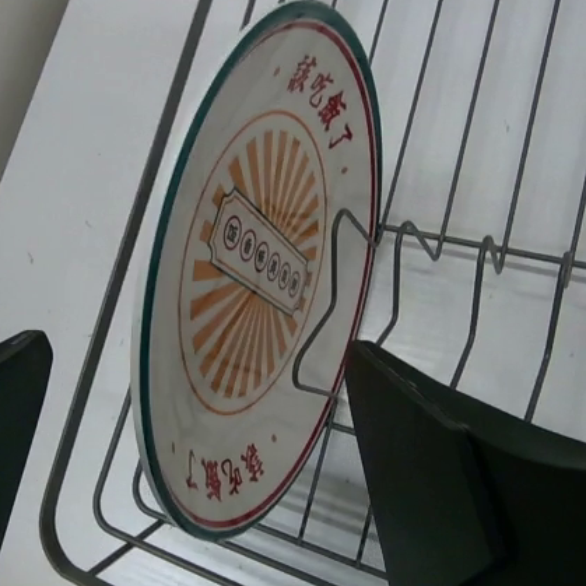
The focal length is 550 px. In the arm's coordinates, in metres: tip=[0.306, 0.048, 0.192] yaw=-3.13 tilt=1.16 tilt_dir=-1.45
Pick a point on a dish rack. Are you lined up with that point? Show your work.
Dish rack: at (550, 162)
Going straight down, the gripper lands at: (251, 377)
Offset right in the image ≈ 0.154 m
Offset up in the image ≈ 0.124 m
Image right, in the arm's axes = (cos(yaw), sin(yaw)) = (cos(-3.13), sin(-3.13)) = (-1.000, -0.012)
Image up, in the arm's axes = (-sin(yaw), cos(yaw)) = (0.012, -1.000)
Move = offset right × image right + offset up × image up = 0.154 × (-1.000, -0.012) + 0.124 × (0.012, -1.000) = (-0.153, -0.126) m
Goal = tip + move = (0.306, 0.048) + (-0.153, -0.126) = (0.153, -0.078) m
Distance to move = √((-0.153)² + (-0.126)²) = 0.198 m
Lined up (within 0.02 m)? 0.198 ≥ 0.02, so no
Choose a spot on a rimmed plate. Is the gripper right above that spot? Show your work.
Rimmed plate: at (280, 154)
Going straight down, the gripper lands at: (251, 377)
Offset right in the image ≈ 0.017 m
Offset up in the image ≈ 0.087 m
Image right, in the arm's axes = (cos(yaw), sin(yaw)) = (cos(-3.13), sin(-3.13)) = (-1.000, -0.012)
Image up, in the arm's axes = (-sin(yaw), cos(yaw)) = (0.012, -1.000)
Move = offset right × image right + offset up × image up = 0.017 × (-1.000, -0.012) + 0.087 × (0.012, -1.000) = (-0.016, -0.087) m
Goal = tip + move = (0.306, 0.048) + (-0.016, -0.087) = (0.290, -0.039) m
Distance to move = √((-0.016)² + (-0.087)²) = 0.088 m
Lined up (within 0.02 m)? 0.088 ≥ 0.02, so no
